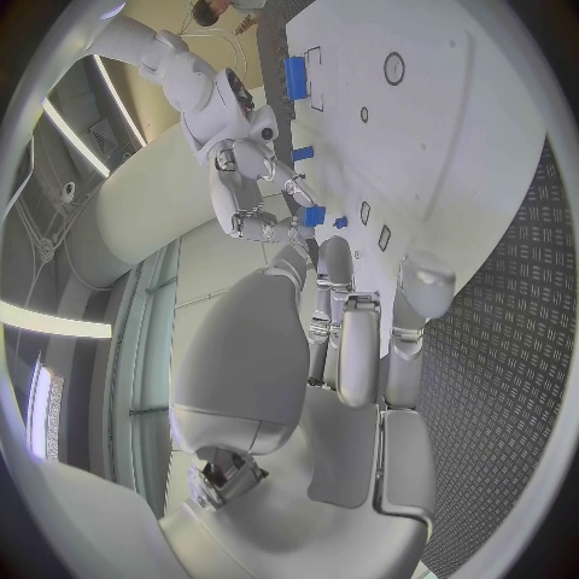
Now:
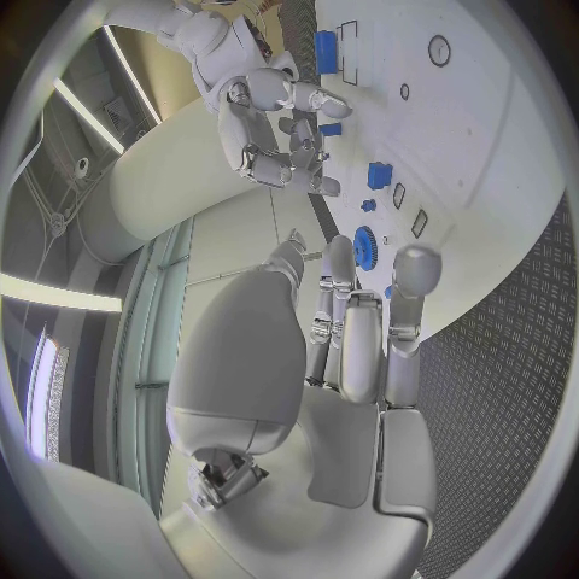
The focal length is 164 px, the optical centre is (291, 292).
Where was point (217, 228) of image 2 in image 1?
[204, 249]
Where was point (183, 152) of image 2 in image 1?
[168, 175]
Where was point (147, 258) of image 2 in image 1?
[135, 282]
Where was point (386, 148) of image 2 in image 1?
[352, 169]
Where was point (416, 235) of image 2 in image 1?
[382, 248]
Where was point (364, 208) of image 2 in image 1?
[337, 225]
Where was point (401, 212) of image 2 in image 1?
[368, 228]
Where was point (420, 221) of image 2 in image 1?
[384, 235]
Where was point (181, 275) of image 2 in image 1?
[170, 298]
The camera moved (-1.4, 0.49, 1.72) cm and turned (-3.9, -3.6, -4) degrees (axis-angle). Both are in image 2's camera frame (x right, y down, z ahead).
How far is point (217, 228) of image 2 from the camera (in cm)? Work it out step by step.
Same point in image 1: (204, 249)
Lens distortion: too large to triangulate
Depth by eye ≈ 144.3 cm
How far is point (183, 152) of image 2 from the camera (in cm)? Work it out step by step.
Same point in image 1: (168, 175)
Lens distortion: too large to triangulate
Depth by eye ≈ 90.0 cm
